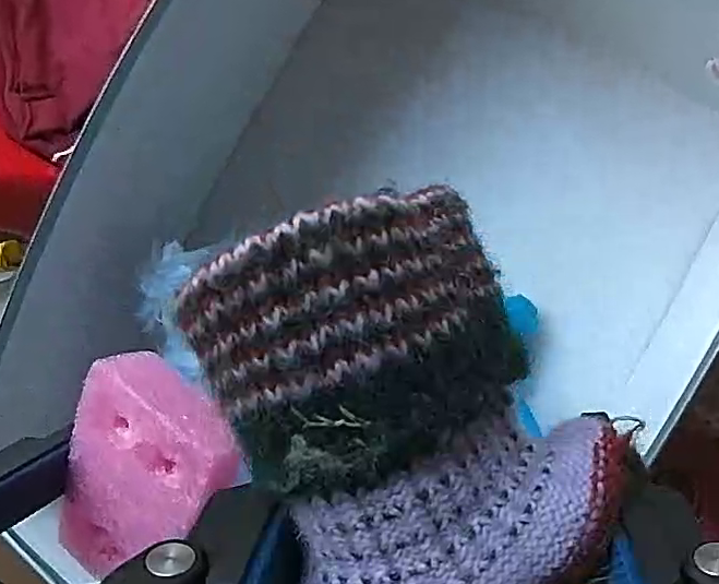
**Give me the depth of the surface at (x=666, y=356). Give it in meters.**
0.207 m

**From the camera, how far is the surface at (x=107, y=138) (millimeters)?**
216 mm

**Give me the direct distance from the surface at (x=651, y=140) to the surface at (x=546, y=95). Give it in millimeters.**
47 mm

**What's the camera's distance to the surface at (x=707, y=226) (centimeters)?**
24.0 cm

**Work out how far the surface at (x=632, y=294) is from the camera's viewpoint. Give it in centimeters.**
24.7 cm

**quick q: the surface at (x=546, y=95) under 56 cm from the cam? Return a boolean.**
True

